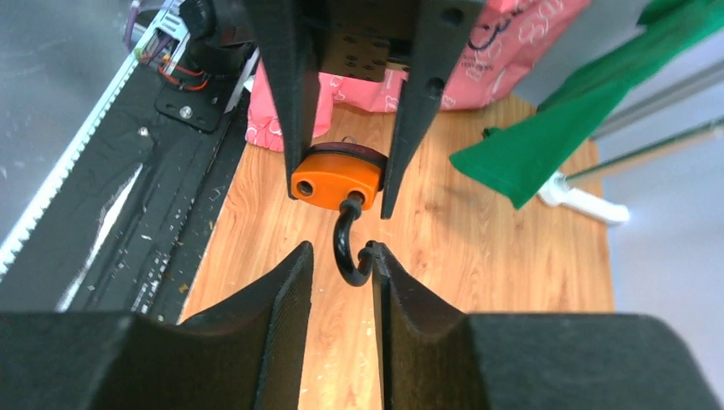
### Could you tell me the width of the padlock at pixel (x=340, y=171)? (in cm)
4 centimetres

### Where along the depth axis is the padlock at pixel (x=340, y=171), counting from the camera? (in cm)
18 centimetres

